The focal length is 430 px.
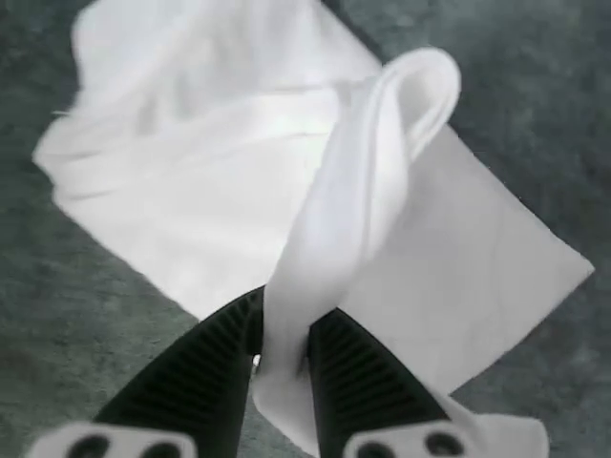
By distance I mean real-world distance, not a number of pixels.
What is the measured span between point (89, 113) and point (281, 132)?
7.2 cm

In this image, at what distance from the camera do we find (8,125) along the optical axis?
6.38 inches

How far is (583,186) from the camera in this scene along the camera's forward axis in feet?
0.564

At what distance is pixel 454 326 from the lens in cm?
17.6

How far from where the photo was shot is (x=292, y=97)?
14.8cm

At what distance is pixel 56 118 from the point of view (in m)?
0.161

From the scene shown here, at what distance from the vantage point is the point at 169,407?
0.083 m

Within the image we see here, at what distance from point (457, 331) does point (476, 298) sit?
0.052ft

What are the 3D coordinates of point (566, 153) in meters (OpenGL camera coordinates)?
(0.097, 0.029, -0.167)

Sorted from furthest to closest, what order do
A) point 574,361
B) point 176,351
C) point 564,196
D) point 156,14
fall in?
point 574,361 → point 564,196 → point 156,14 → point 176,351

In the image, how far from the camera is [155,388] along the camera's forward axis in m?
0.086

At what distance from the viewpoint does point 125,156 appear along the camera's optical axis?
0.524 ft

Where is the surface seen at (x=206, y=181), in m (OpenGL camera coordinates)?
(-0.039, 0.017, -0.157)

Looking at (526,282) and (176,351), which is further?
(526,282)

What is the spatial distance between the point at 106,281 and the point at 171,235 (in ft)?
0.151

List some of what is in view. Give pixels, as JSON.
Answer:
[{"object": "white shirt", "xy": [363, 191]}]

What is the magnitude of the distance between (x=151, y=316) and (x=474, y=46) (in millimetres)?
170

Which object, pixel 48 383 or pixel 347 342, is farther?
pixel 48 383
